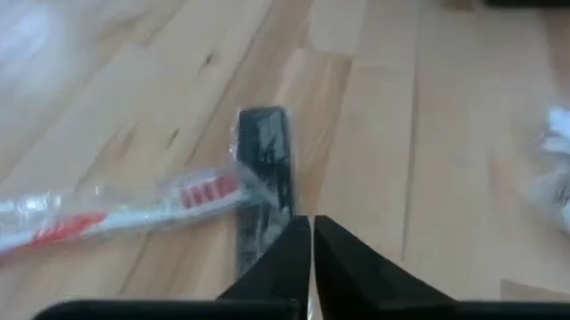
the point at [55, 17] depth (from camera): 11.3 inches
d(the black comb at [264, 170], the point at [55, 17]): 9.7 inches
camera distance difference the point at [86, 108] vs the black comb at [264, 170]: 1.6 inches
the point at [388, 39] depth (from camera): 10.3 inches
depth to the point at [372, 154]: 7.7 inches
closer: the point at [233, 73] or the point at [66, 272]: the point at [66, 272]
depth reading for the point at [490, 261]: 6.2 inches
